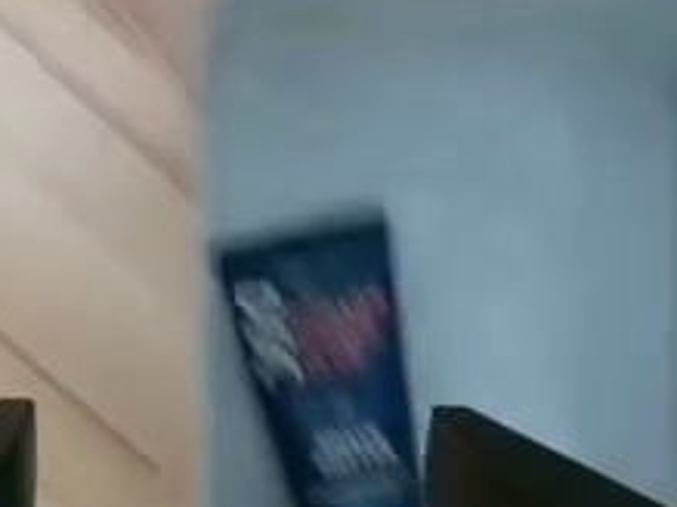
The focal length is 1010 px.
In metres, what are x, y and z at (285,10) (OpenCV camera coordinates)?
(-0.013, -0.058, 0.242)

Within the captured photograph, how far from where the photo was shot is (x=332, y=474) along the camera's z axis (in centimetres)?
25.2

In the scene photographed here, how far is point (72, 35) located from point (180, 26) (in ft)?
0.093

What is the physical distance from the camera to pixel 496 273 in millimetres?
278

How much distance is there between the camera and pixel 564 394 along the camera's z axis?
0.282m

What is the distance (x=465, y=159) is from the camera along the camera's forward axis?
0.903 ft

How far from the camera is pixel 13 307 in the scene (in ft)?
0.824

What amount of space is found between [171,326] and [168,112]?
0.182ft

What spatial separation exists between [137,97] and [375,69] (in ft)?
0.204

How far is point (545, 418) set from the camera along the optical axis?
28.1cm

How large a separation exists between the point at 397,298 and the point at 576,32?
80 mm

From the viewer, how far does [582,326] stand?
11.14 inches

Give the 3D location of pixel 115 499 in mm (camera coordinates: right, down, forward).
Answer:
(-58, 65, 257)

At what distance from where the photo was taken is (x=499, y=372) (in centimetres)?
27.8

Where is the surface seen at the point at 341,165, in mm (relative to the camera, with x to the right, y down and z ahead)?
(-1, -23, 268)

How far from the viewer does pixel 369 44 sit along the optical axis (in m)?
0.268

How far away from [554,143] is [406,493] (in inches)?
3.89
